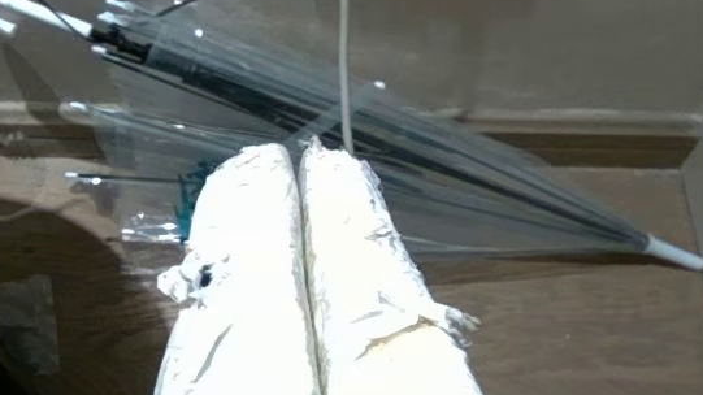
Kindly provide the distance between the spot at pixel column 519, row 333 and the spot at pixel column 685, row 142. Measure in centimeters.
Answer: 26.6 centimeters
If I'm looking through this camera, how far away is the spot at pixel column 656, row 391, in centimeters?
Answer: 79.8 centimeters
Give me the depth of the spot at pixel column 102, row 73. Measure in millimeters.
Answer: 773 millimeters
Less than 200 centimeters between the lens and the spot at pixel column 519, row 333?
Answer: Yes
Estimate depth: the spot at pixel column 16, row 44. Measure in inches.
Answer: 29.4 inches
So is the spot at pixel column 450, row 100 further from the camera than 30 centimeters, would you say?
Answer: Yes
